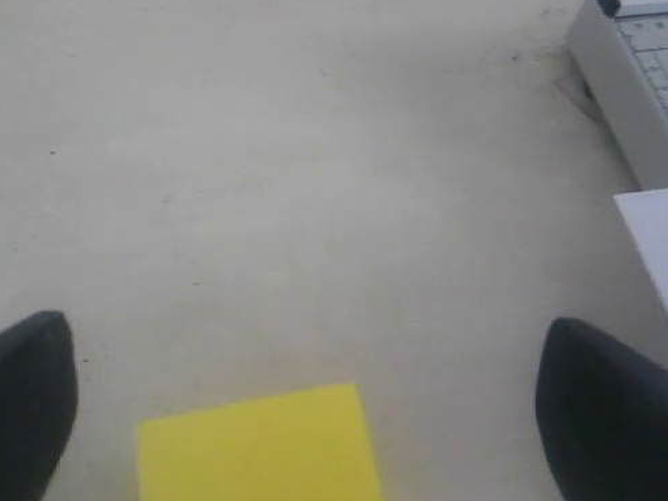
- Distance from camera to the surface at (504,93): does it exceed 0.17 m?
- Yes
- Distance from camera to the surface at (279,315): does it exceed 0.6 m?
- No
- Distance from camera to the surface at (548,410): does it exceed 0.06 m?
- Yes
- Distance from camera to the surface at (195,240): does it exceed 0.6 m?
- No
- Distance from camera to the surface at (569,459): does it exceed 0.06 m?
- Yes
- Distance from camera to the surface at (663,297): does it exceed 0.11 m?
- Yes
